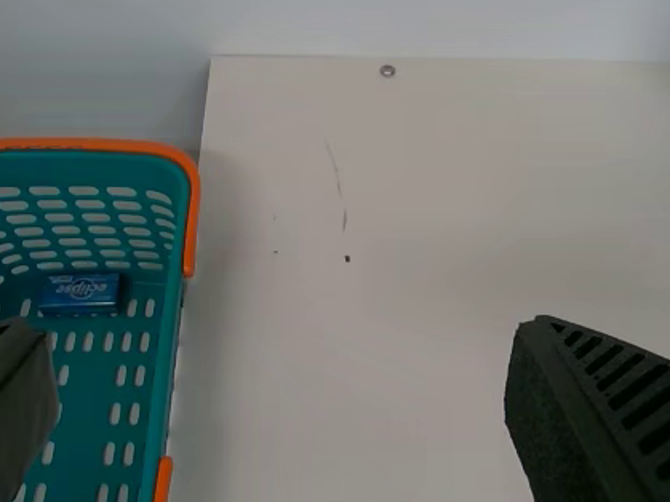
What distance is the point at column 63, row 155 from the camera at, in centimeters?
49.9 cm, roughly.
camera to the point at column 381, row 269 longer than camera to the point at column 394, row 39? Return a boolean.
false
Find the distance between the point at column 317, row 405 and the camera. Measure in centimeters.
44.3 cm or so.
The point at column 173, row 144 is how far from the camera, in centimeters?
The camera is 70.7 cm from the point at column 173, row 144.
I want to know how far the point at column 103, row 373 is from the camera. Measure in centimeters.
Roughly 59.6 cm from the viewpoint.
i need the depth for the point at column 378, row 191
Measure in centimeters.
53.5 cm or so.
Please give distance of the point at column 317, row 405 from the point at column 378, row 191. Measure in centimeters.
About 19.2 cm.
